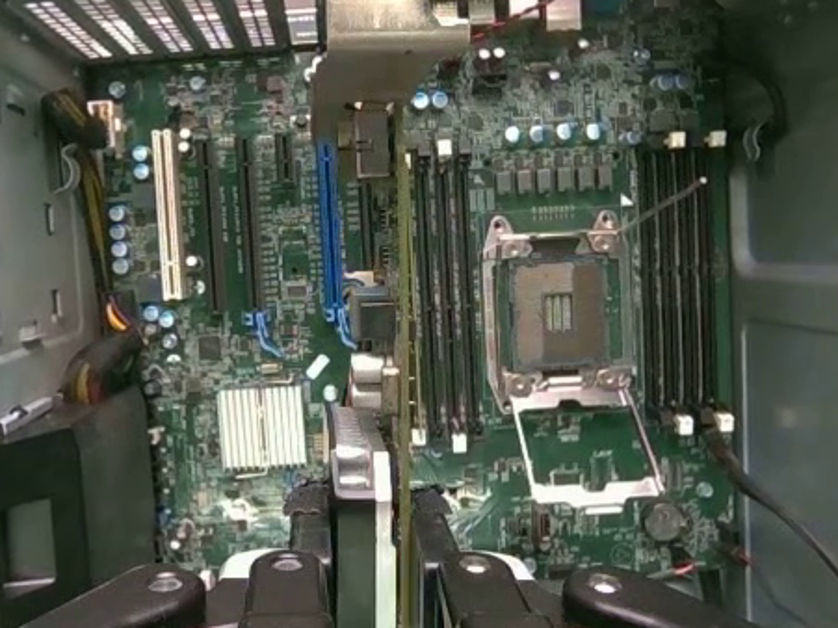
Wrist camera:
Any idea how wide the CPU socket is, in millimetres? Leave out the unit.
75
